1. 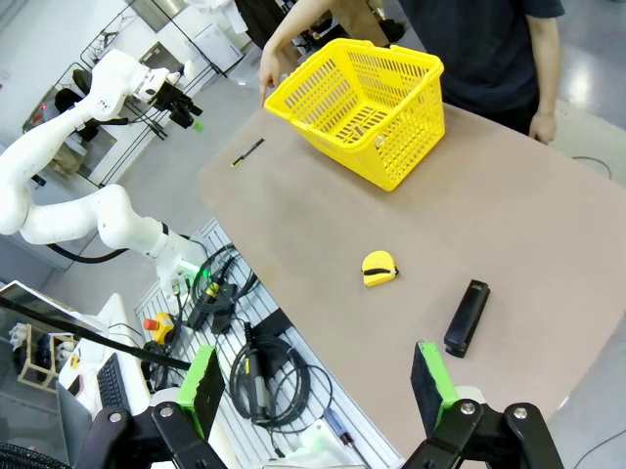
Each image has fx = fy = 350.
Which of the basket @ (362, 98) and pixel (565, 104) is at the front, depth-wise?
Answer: basket @ (362, 98)
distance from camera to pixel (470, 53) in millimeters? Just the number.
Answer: 705
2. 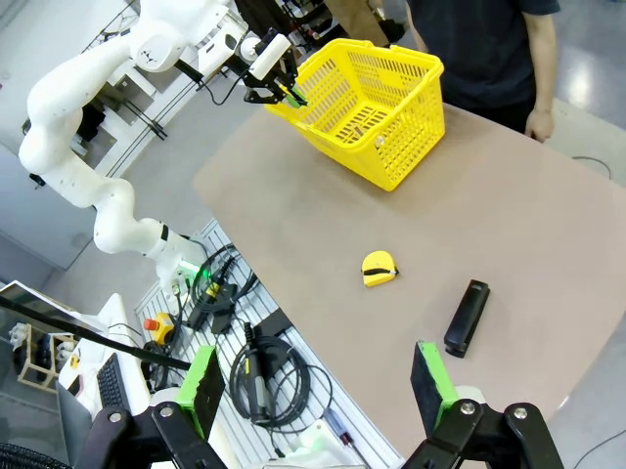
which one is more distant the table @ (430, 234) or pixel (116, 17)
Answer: pixel (116, 17)
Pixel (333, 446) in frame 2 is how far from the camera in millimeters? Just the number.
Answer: 651
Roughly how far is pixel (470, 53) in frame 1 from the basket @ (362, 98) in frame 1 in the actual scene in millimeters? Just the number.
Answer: 308
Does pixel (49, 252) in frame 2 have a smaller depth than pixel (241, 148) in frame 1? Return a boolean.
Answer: False
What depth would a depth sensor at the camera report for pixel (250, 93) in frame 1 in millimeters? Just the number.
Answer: 3287
